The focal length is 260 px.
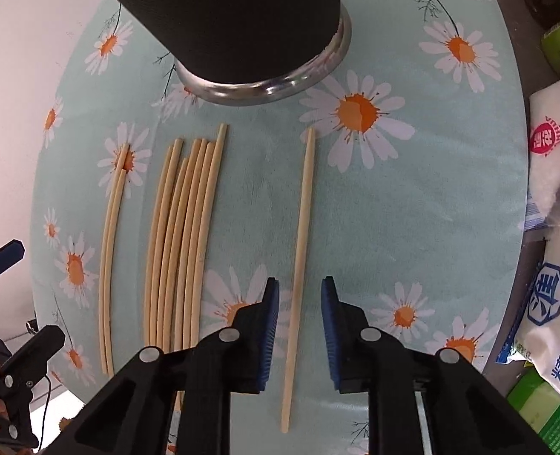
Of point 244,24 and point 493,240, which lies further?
point 493,240

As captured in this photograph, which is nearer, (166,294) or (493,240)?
(493,240)

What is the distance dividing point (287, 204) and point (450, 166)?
0.309 feet

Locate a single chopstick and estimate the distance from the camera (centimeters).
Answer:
(303, 212), 13.5 centimeters

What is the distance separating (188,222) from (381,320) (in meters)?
0.122

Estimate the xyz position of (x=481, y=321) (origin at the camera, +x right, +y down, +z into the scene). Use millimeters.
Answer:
(123, 60, 118)

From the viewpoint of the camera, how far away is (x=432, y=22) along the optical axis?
11.4 cm

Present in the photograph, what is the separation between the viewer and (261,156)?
0.454ft

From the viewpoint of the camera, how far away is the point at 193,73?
129mm

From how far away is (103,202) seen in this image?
16.0 cm

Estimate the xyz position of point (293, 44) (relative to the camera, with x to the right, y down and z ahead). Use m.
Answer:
(0.005, -0.087, 0.103)

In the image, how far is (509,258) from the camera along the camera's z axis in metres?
0.113

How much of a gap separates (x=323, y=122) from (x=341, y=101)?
0.054 ft

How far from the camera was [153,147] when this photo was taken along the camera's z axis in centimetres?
15.0

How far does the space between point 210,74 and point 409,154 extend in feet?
0.382

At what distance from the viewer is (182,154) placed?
0.147m

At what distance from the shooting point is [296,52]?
11.0 centimetres

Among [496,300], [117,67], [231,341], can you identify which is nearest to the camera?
[231,341]
